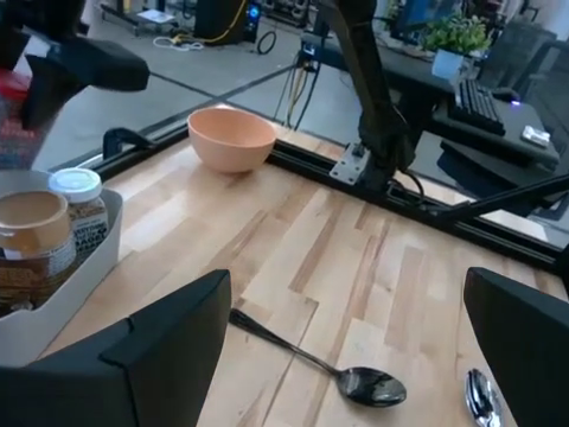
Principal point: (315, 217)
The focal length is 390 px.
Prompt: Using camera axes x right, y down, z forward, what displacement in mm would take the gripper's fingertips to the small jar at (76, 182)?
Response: (-244, -53, 264)

